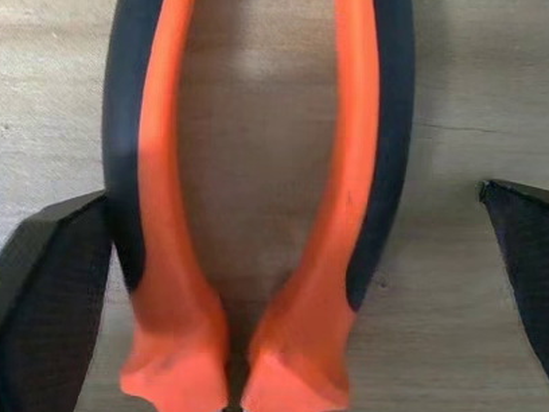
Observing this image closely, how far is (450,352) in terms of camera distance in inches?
4.55

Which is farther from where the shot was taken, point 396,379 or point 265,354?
point 396,379

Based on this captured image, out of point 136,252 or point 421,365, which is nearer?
point 136,252

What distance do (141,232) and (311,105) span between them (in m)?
0.041

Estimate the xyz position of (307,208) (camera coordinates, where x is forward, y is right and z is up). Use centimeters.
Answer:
(10.7, 0.7, 0.0)

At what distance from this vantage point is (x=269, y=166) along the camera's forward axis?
10.5 cm

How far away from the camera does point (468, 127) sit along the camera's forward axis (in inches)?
4.20

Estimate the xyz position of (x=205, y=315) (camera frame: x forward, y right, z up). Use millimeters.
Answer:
(92, -12, -19)

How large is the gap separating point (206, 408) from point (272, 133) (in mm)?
52

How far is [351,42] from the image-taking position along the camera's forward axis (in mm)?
88

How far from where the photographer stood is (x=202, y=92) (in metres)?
0.104

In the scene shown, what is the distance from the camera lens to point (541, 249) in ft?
0.282

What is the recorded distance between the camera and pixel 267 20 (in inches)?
3.98

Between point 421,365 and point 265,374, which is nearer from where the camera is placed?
point 265,374

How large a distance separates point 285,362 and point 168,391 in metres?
0.021

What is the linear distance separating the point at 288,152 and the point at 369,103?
0.023 meters

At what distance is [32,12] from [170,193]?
0.050 meters

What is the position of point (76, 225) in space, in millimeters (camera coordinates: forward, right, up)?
(77, -29, -3)

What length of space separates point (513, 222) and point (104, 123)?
7.1 cm

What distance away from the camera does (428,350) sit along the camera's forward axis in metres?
0.116

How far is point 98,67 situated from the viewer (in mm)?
104
